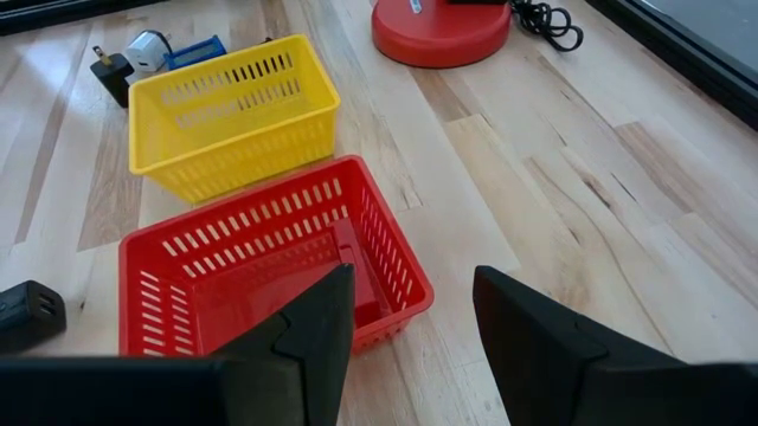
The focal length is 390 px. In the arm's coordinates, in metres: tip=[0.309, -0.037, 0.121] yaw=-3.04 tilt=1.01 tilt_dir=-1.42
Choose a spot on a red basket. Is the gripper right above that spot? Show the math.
Red basket: pixel (272, 266)
Going straight down, the gripper lands at: (418, 393)
Gap right in the image ≈ -0.096 m
Gap up in the image ≈ 0.083 m
Image right, in the arm's axes = (cos(yaw), sin(yaw)) = (cos(-3.04), sin(-3.04)) = (-0.995, -0.101)
Image up, in the arm's axes = (-sin(yaw), cos(yaw)) = (0.101, -0.995)
Move = gap right × image right + gap up × image up = -0.096 × (-0.995, -0.101) + 0.083 × (0.101, -0.995) = (0.104, -0.073) m
Goal = tip + move = (0.309, -0.037) + (0.104, -0.073) = (0.413, -0.110) m
Length of the move = √(0.104² + (-0.073)²) = 0.127 m
Lined up (within 0.02 m)? 0.127 ≥ 0.02, so no
